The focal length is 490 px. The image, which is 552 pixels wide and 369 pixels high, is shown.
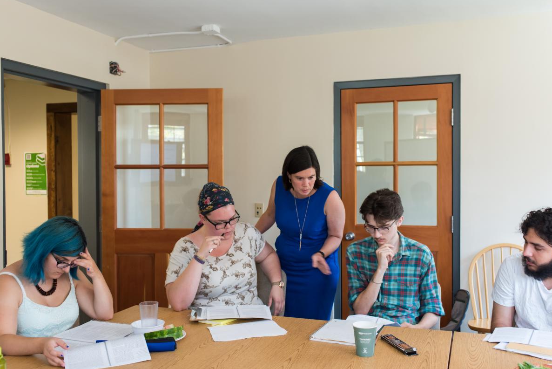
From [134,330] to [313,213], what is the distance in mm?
1183

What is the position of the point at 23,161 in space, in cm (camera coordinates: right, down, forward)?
(-244, -22, 476)

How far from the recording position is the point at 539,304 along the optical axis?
77.3 inches

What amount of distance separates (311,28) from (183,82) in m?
1.18

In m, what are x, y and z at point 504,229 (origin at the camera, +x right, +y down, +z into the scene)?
(1.54, 0.30, 3.33)

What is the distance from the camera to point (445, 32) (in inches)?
134

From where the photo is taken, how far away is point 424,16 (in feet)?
10.8

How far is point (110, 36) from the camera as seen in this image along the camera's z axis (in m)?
3.71

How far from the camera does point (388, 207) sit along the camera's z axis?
2184 mm

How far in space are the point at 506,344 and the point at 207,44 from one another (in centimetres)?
308

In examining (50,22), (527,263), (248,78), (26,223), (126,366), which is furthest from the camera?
(26,223)

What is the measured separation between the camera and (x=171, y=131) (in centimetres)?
375

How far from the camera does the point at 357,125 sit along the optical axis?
3.68m

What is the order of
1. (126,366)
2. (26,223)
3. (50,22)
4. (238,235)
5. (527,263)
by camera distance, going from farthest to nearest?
(26,223)
(50,22)
(238,235)
(527,263)
(126,366)

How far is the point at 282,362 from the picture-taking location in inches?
62.2

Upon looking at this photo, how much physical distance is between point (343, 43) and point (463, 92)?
36.3 inches

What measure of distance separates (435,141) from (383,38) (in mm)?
833

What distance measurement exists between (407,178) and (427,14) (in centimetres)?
112

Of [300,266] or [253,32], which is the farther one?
[253,32]

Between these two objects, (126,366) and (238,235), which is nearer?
(126,366)

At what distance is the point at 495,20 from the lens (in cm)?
331

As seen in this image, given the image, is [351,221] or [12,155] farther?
[12,155]

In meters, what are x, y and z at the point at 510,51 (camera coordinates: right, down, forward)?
(1.57, -0.89, 3.30)
